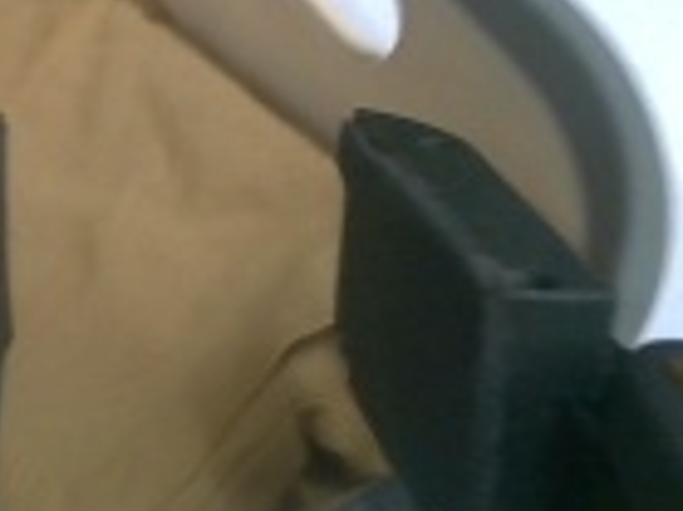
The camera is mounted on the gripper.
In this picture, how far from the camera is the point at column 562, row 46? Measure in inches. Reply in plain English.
The point at column 562, row 46 is at a depth of 5.1 inches.
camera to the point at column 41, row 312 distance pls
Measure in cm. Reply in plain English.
The point at column 41, row 312 is at a depth of 16.8 centimetres.
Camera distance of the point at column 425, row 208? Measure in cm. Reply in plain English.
From the lens, the point at column 425, row 208 is about 8.9 centimetres away.
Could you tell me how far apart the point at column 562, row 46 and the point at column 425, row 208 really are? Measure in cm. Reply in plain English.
A string stretched from the point at column 562, row 46 to the point at column 425, row 208 would measure 5.0 centimetres.
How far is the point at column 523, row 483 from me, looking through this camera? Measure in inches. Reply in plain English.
Looking through the camera, the point at column 523, row 483 is about 3.3 inches away.
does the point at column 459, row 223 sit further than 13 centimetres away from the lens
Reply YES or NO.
NO
